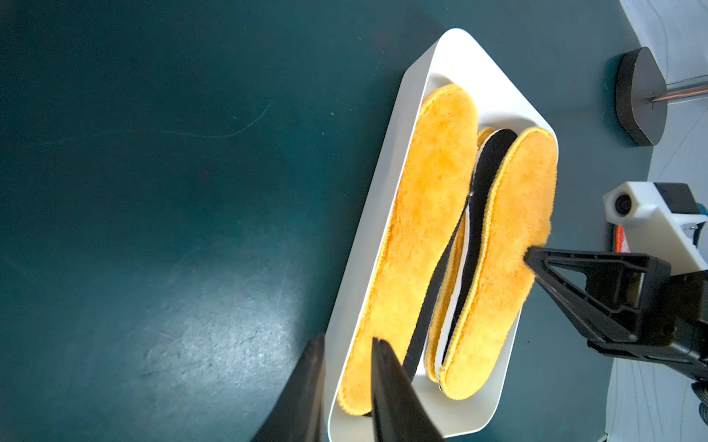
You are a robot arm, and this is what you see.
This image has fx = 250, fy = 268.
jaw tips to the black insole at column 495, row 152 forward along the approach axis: 144 millimeters
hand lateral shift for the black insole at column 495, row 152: right by 120 millimeters
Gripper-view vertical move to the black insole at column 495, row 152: up
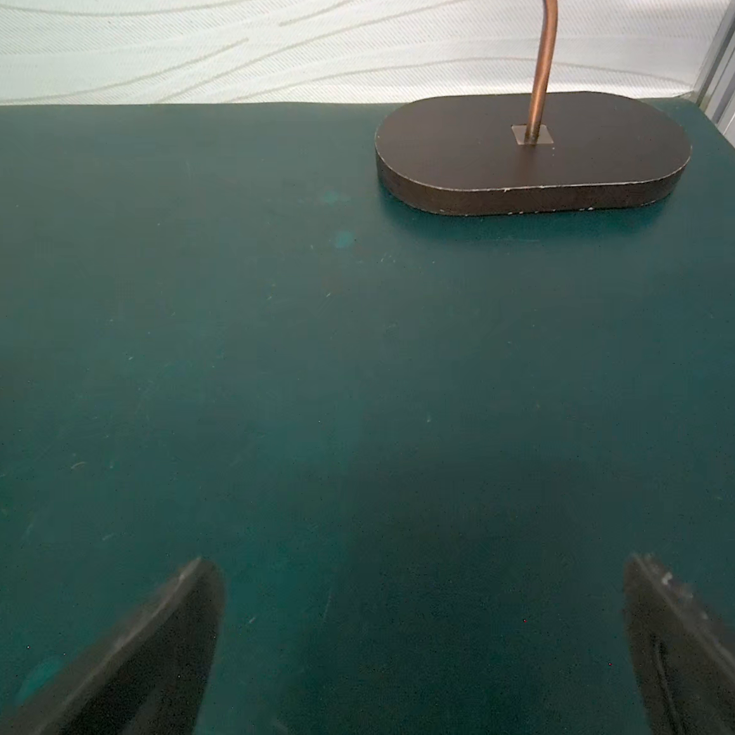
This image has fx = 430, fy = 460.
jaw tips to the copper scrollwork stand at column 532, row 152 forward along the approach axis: 263 millimeters
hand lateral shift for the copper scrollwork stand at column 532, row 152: right by 86 millimeters
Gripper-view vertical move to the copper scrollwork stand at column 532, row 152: up
